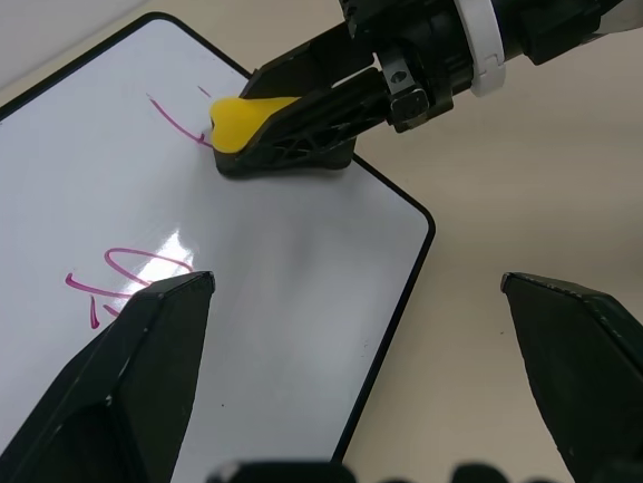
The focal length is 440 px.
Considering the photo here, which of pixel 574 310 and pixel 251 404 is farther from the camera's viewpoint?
pixel 251 404

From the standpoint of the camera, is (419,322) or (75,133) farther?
(419,322)

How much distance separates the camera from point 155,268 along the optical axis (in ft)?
0.608

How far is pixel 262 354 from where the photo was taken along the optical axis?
0.191 meters

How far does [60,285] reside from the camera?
169 mm

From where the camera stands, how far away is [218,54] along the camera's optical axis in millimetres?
246

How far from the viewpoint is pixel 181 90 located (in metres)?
0.225

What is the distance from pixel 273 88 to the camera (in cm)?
21.0

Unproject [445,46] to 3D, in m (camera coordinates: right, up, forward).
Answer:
(0.046, 0.073, 0.164)

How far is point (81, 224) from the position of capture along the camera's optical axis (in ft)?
0.590

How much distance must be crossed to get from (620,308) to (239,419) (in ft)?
0.481

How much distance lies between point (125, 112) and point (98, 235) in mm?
65

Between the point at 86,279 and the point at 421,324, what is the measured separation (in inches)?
6.26

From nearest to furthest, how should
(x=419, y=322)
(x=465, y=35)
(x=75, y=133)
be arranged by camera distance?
(x=465, y=35)
(x=75, y=133)
(x=419, y=322)

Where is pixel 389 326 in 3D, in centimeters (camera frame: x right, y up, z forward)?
(3.5, -4.4, 22.6)

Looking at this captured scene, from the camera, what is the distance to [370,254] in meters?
0.238

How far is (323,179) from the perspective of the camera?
244 mm

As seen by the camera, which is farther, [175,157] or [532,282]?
[175,157]

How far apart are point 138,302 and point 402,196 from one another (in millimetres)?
210

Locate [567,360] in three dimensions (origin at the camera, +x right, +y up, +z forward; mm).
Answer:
(44, -21, 77)

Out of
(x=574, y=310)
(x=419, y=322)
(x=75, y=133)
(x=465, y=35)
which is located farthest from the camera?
(x=419, y=322)

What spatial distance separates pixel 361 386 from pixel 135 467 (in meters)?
0.153

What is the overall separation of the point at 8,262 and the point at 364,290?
155 millimetres
